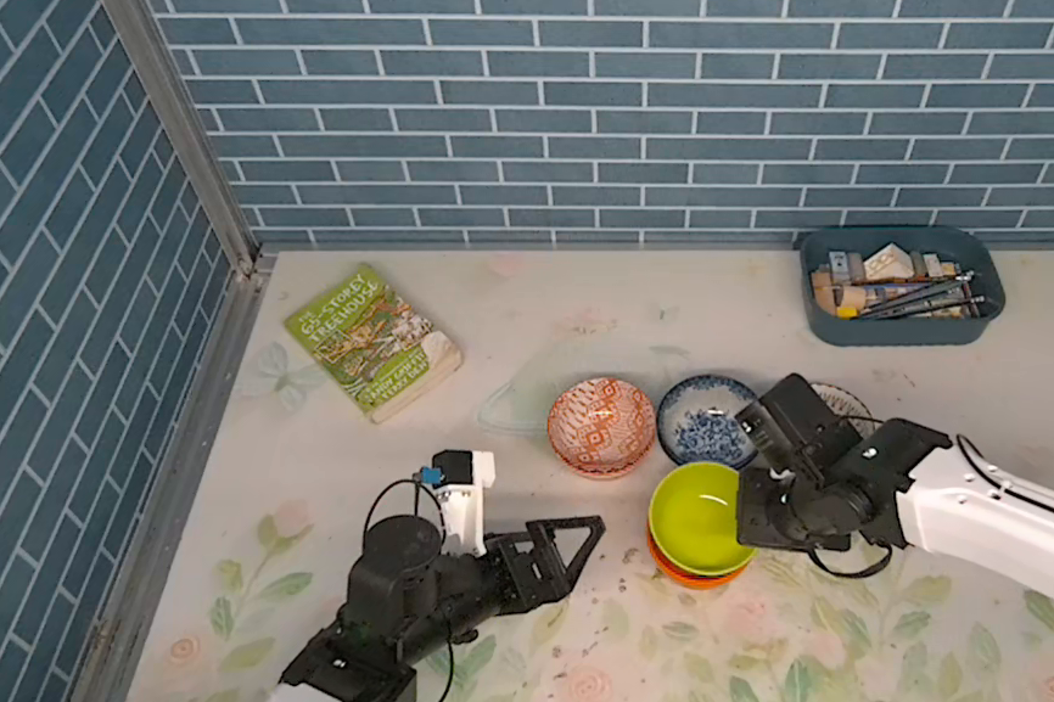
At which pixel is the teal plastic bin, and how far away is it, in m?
(859, 286), 1.148 m
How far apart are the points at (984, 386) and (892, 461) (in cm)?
54.0
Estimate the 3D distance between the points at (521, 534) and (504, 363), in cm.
30.7
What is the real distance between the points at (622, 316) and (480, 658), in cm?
46.0
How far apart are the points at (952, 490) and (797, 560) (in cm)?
40.1
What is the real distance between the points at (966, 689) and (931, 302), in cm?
47.8
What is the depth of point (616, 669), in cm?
86.9
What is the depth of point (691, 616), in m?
0.907
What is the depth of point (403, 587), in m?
0.639
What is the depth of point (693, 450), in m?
0.998
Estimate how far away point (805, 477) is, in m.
0.717
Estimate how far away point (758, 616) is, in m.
0.908
